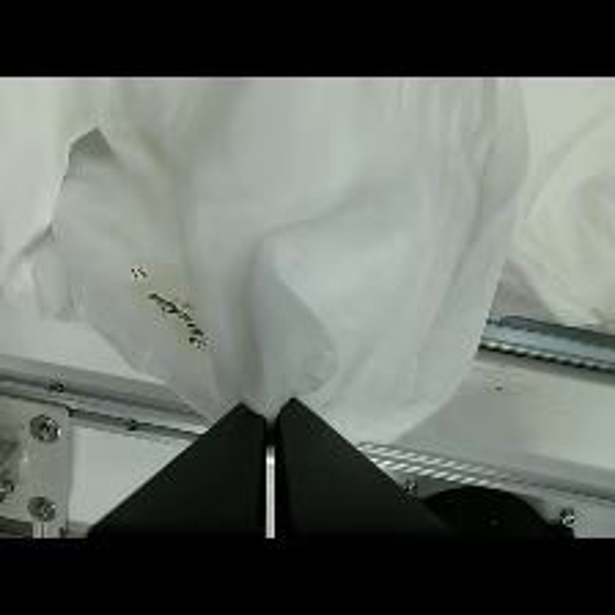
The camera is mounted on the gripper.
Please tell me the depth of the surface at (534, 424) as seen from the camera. The camera is 39.3 cm from the surface at (534, 424).
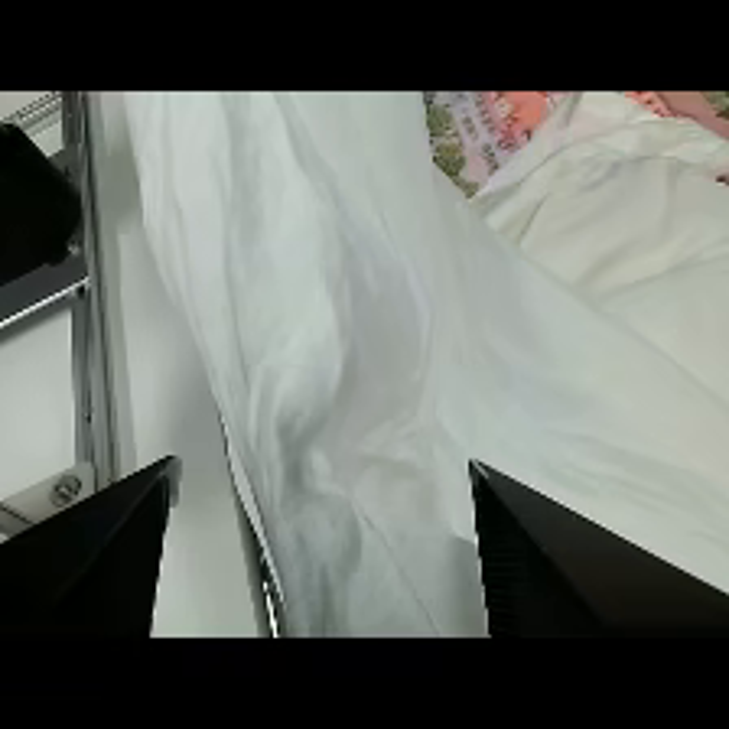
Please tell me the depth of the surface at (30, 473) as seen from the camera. The camera is 50.2 cm from the surface at (30, 473).
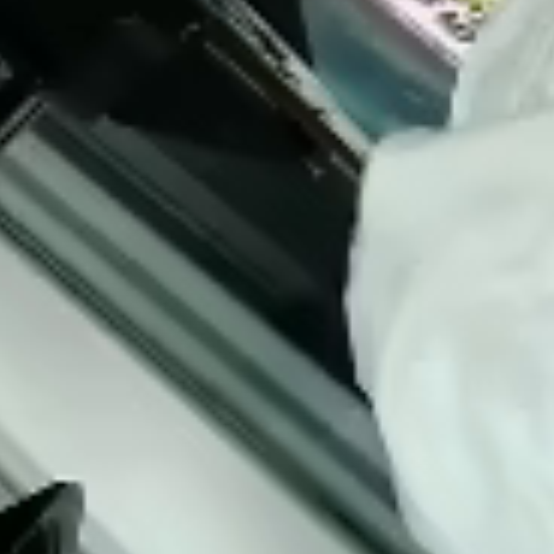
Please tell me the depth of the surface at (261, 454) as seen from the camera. The camera is 52.6 cm from the surface at (261, 454).
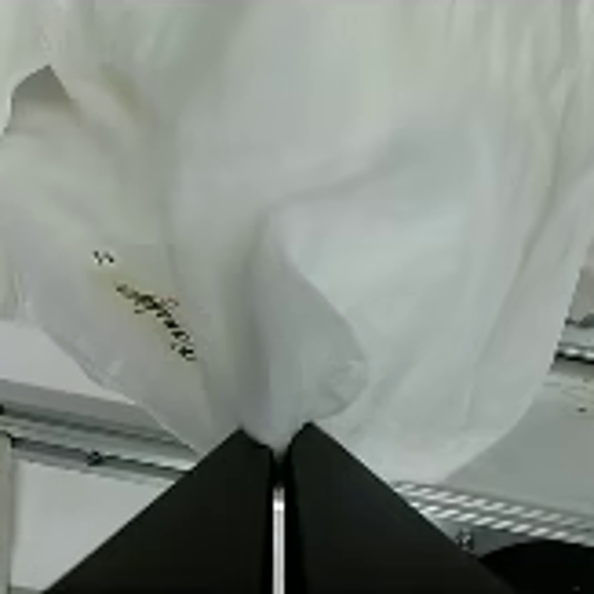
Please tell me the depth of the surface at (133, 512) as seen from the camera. The camera is 42.8 cm from the surface at (133, 512).
